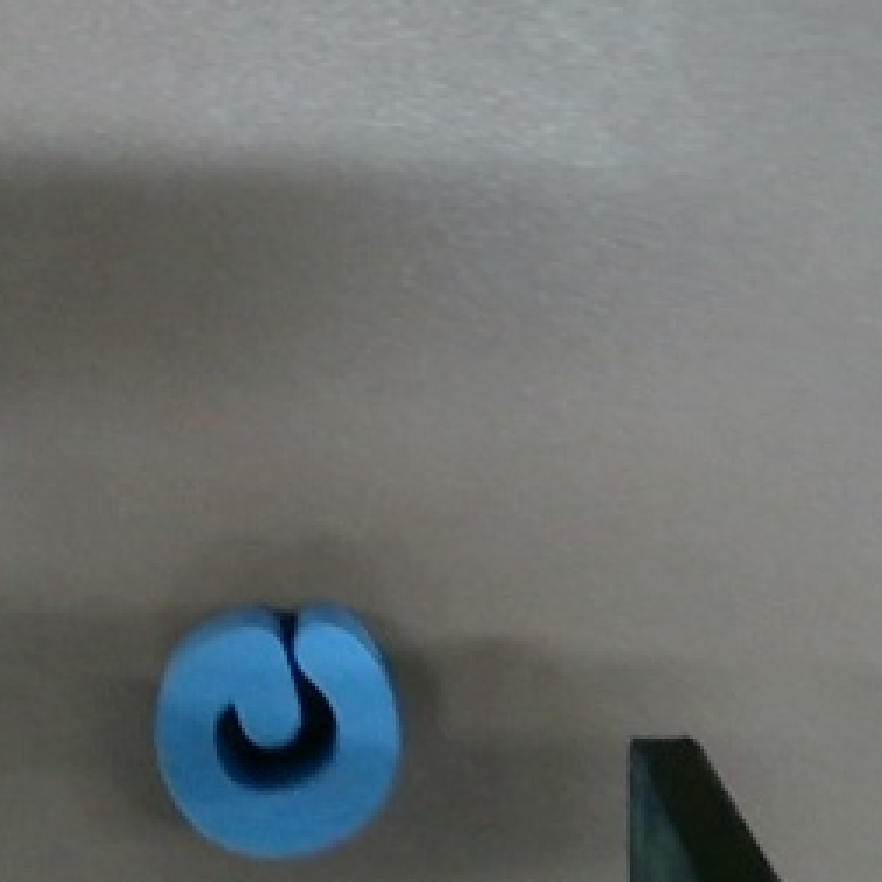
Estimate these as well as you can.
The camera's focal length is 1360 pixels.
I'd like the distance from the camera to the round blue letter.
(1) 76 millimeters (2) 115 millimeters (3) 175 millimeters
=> 3
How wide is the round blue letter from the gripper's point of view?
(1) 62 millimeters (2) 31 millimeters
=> 2
